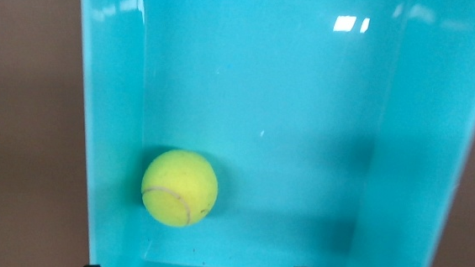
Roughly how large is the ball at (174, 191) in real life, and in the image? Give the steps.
Actual span ≈ 6.1 cm
Edge pixels: (151, 215), (206, 160)
Span in pixels = √((206 - 151)² + (215 - 160)²) = 78 px
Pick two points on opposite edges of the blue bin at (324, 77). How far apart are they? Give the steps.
Actual span ≈ 22.9 cm
Edge pixels: (87, 154), (466, 154)
Span in pixels = 466 - 87 = 379 px
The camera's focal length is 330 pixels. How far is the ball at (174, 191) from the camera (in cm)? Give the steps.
Distance from the camera = focal length · actual span / span in pixels = 330 · 6.1 / 78 = 25.8 cm
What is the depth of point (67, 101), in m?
0.27
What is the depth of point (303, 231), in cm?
30.7
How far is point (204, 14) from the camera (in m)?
0.25
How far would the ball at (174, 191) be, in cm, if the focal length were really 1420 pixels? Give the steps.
Distance from the camera = focal length · actual span / span in pixels = 1420 · 6.1 / 78 = 111.1 cm
